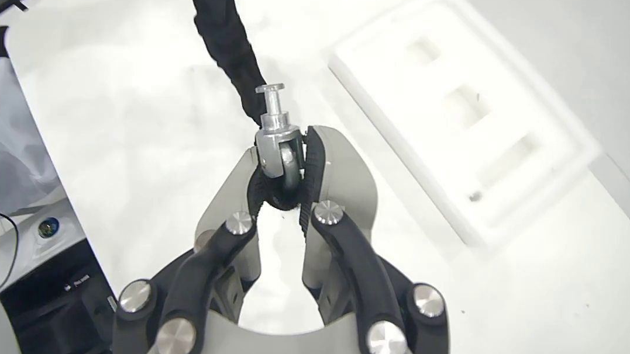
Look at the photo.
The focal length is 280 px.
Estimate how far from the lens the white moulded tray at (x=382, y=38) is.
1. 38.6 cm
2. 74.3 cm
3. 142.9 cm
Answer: 1
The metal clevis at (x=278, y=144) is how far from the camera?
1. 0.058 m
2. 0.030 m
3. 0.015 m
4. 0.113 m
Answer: 4
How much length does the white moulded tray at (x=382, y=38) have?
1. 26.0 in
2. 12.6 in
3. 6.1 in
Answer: 2
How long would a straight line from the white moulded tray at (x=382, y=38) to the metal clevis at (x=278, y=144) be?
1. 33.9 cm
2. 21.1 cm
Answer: 1
